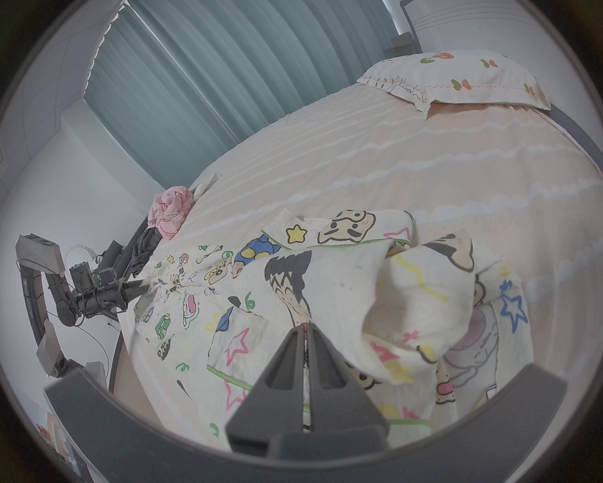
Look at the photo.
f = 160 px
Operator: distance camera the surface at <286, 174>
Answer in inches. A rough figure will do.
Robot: 11 inches, roughly.
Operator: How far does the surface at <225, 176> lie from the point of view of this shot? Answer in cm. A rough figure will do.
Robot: Its depth is about 58 centimeters.
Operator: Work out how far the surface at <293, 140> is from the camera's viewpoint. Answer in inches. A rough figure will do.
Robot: It's 17 inches away.
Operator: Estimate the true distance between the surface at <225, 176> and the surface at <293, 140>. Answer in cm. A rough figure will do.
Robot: Around 32 centimeters, point to point.
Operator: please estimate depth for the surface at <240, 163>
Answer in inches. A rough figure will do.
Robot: I'd say 23 inches.
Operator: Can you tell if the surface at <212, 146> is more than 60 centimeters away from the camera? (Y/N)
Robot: Y
